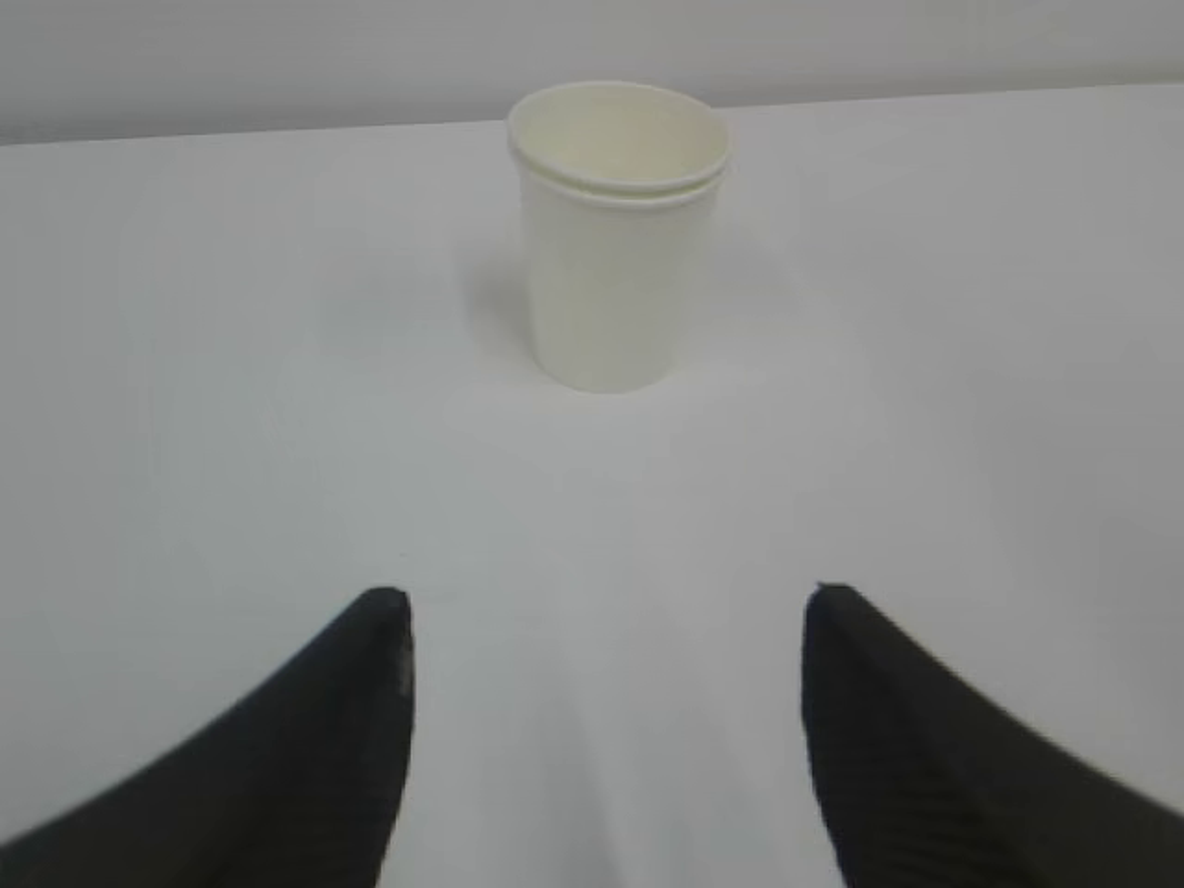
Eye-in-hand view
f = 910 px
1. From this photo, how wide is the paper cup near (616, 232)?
6.0 cm
